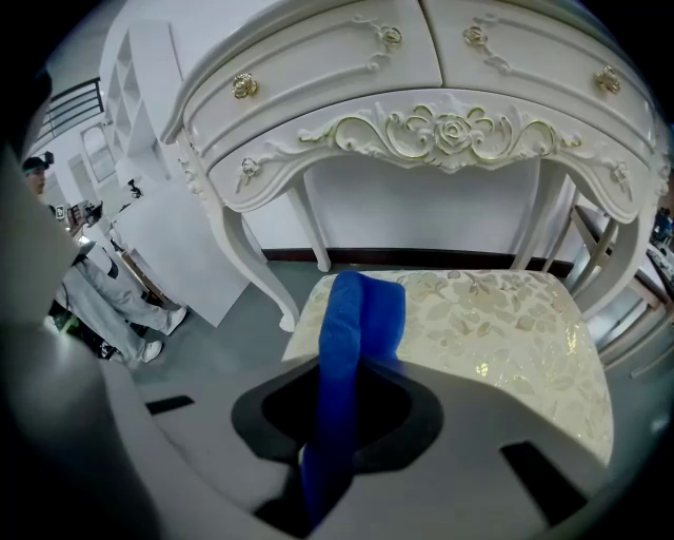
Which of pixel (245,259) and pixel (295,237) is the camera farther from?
pixel (295,237)
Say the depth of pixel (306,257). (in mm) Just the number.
945
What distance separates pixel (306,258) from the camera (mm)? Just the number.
948
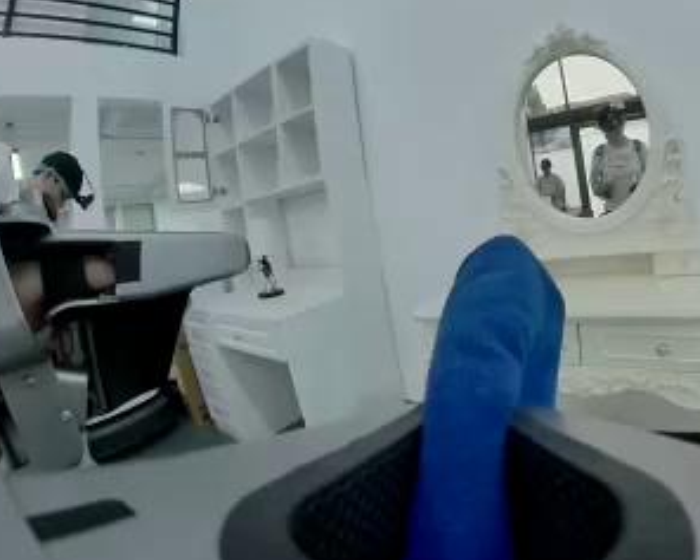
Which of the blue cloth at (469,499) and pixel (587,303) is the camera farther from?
pixel (587,303)
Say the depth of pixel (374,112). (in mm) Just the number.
1500
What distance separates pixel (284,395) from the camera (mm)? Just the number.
1956
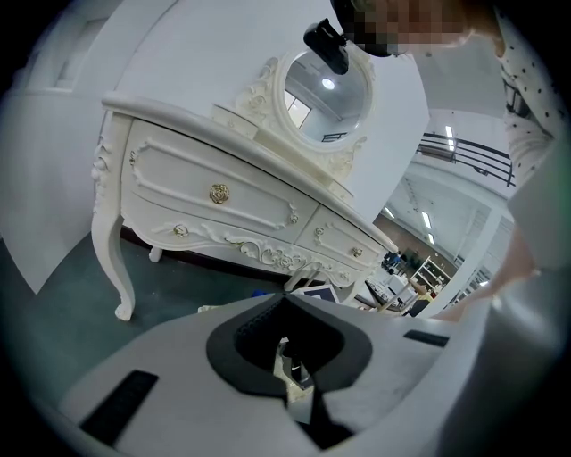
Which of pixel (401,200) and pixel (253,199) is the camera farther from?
pixel (401,200)
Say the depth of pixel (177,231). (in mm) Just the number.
203
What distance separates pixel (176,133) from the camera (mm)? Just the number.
130
